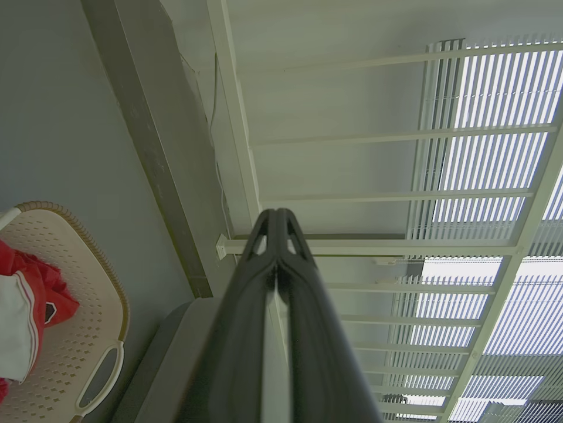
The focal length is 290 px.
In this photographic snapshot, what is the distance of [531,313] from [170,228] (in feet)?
4.65

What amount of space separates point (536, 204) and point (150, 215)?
1.07 m

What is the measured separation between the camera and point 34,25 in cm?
43.7

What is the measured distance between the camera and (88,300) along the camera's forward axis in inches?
18.54

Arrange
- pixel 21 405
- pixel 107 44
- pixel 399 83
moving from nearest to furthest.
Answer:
pixel 21 405 < pixel 107 44 < pixel 399 83

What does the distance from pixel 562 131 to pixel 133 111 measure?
1050mm

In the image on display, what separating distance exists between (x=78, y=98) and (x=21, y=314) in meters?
0.41

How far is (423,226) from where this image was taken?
0.99m

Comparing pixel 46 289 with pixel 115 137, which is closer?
pixel 46 289

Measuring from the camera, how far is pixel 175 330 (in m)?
0.71

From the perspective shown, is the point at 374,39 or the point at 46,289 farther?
the point at 374,39

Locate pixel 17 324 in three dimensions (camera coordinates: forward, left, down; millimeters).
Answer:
(356, 354, 152)

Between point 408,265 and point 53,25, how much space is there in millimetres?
1173

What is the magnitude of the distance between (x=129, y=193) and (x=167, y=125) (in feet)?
0.66

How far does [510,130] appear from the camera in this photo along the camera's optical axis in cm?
75.4

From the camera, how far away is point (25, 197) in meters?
0.43

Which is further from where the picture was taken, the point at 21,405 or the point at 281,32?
the point at 281,32

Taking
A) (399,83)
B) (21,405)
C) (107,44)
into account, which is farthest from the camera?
(399,83)

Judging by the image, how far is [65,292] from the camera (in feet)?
1.46

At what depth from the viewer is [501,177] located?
848mm

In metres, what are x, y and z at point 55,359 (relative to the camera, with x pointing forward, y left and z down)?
(0.429, 0.360, 0.236)

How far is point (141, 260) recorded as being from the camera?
72.3 cm

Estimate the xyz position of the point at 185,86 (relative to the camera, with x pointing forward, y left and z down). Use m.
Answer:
(0.829, 0.290, -0.375)
